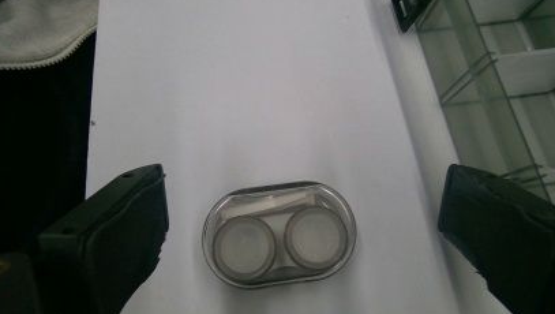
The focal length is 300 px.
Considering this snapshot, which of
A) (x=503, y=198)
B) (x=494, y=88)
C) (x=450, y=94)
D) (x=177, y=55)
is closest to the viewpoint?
(x=503, y=198)

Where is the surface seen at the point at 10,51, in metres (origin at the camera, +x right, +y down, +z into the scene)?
(-0.181, -0.072, 0.199)

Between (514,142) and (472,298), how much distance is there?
72 mm

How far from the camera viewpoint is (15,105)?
21.4cm

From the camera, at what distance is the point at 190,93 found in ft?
0.53

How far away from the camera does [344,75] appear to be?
0.542ft

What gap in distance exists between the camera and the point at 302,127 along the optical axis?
0.512ft

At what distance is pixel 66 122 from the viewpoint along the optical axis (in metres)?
0.22

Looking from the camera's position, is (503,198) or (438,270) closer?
(503,198)

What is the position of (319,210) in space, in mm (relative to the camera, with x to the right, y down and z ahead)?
(18, 23, 127)

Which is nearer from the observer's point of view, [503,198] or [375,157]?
[503,198]

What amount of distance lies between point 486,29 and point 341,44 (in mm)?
85

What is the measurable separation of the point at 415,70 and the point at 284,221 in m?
0.11

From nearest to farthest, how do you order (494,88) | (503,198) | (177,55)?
(503,198) < (494,88) < (177,55)

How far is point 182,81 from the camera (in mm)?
164

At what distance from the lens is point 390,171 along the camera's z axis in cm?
14.9

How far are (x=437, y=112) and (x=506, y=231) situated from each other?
10.6 centimetres

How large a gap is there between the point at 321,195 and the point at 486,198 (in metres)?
0.07

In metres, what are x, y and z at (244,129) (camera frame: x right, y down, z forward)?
(-0.017, -0.015, 0.156)

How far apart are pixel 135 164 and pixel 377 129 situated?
126mm

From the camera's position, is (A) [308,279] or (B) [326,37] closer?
(A) [308,279]

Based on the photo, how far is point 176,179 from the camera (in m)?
0.15

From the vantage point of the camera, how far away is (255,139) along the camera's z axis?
0.15 metres
